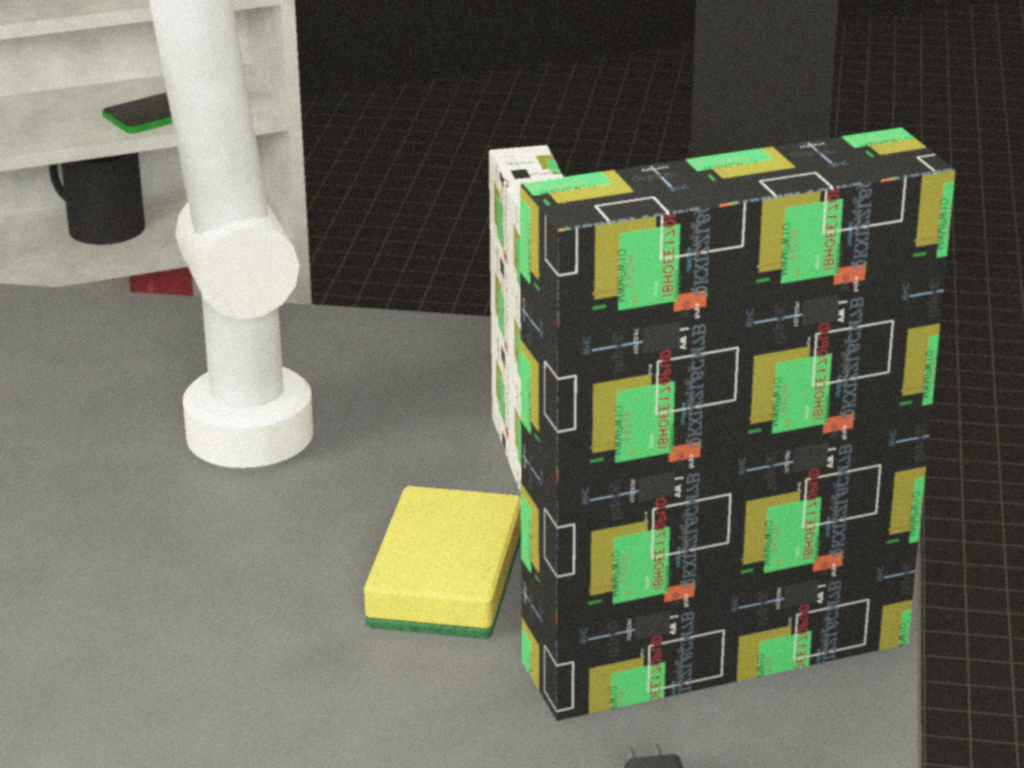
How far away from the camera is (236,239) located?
125.2 centimetres

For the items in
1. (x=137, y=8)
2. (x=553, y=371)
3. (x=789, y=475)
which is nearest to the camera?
(x=553, y=371)

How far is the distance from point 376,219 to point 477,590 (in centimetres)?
214.6

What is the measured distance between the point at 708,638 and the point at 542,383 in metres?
0.172

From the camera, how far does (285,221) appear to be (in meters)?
2.551

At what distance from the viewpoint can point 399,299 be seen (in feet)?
10.011

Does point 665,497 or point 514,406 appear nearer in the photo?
point 665,497

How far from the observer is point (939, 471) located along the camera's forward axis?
265.3cm

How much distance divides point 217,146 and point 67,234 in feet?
4.402

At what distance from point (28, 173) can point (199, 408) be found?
1.323 m

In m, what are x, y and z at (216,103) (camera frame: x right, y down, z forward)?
(-0.162, -0.153, 1.220)

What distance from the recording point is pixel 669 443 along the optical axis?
1053 millimetres

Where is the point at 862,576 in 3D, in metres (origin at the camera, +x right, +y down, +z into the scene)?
(0.178, 0.098, 1.133)

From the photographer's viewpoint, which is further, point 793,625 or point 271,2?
point 271,2

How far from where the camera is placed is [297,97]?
8.002 feet

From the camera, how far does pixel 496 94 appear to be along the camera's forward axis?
3.697 meters

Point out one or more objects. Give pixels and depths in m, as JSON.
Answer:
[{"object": "sponge", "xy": [444, 563], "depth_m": 1.189}]

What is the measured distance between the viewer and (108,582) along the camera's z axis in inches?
48.07
